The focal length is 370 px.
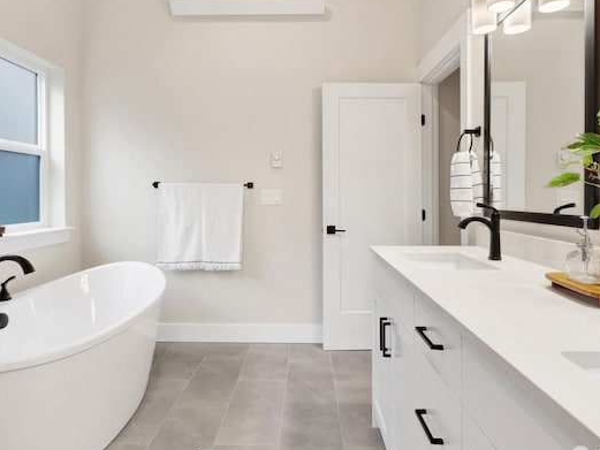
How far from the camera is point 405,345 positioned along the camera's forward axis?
50.1 inches

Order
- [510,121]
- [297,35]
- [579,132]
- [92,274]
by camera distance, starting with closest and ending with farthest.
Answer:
[579,132] → [510,121] → [92,274] → [297,35]

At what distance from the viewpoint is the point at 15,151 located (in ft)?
8.03

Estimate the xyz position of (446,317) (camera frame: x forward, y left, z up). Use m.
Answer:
(0.88, -0.35, -0.22)

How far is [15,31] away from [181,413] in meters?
2.53

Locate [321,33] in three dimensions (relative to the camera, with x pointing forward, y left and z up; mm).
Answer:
(2951, -172, 1523)

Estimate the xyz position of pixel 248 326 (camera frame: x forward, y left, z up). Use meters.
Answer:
(2.98, 0.43, -0.83)

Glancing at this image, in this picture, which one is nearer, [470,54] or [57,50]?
[470,54]

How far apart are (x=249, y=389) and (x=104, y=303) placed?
1.18 metres

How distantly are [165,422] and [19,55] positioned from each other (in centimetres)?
250

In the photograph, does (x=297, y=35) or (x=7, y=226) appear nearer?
(x=7, y=226)

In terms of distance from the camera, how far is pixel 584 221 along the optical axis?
1.13 m

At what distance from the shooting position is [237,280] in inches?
118

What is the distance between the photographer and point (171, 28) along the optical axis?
295 cm

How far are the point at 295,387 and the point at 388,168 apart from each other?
5.64 ft

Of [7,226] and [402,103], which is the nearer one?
[7,226]

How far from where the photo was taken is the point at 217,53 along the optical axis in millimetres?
2957

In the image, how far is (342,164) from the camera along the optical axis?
2837 millimetres

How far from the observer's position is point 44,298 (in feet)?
7.14

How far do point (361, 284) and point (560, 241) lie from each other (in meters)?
1.61

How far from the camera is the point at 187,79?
296 centimetres

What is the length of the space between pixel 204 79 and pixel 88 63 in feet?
3.15

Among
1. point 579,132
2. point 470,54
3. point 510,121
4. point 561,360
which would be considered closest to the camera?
point 561,360
